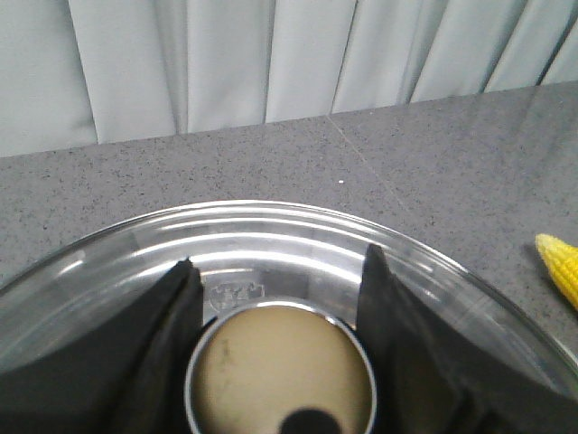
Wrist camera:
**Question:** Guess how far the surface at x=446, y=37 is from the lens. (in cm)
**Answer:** 56.9 centimetres

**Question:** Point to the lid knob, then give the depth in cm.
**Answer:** x=281, y=374, 9.3 centimetres

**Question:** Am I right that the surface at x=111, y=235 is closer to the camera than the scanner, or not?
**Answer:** Scanner not found

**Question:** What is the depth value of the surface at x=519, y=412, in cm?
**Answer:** 6.3 centimetres

